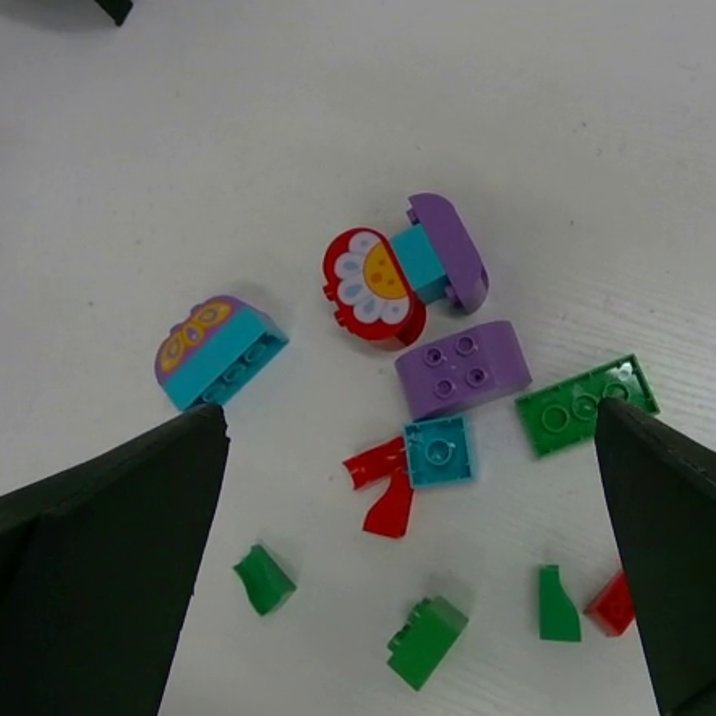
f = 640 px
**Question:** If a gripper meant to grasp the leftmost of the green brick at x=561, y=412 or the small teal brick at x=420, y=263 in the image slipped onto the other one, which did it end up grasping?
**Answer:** The green brick.

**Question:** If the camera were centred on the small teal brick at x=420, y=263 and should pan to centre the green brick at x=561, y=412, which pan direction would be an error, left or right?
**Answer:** Left.

